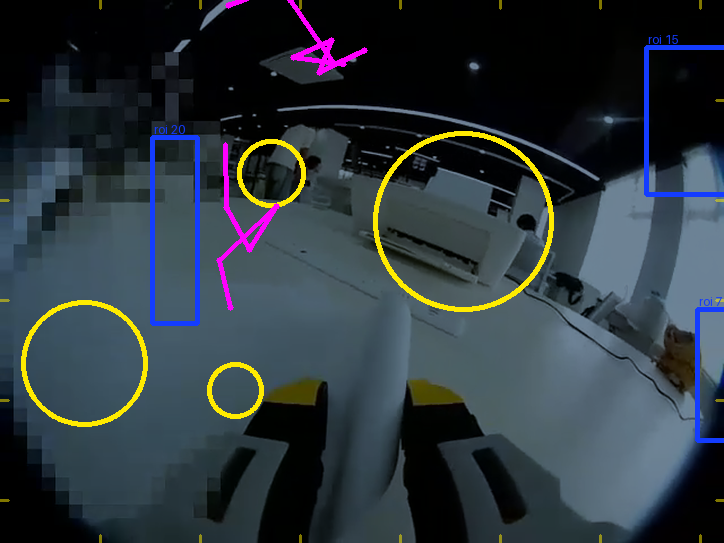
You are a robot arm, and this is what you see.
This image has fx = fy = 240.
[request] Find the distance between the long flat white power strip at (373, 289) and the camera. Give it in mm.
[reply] 288mm
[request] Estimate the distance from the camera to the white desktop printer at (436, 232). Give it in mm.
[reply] 530mm
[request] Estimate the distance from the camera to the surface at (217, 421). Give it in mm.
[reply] 79mm
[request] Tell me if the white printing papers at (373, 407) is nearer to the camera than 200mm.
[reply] Yes
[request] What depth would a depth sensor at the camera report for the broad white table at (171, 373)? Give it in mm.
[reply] 88mm
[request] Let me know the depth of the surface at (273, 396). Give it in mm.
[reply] 83mm
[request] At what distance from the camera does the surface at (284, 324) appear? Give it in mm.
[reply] 172mm
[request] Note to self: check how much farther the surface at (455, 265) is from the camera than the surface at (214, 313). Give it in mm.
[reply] 365mm
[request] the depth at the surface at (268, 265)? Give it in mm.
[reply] 267mm
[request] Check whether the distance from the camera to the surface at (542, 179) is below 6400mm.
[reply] Yes
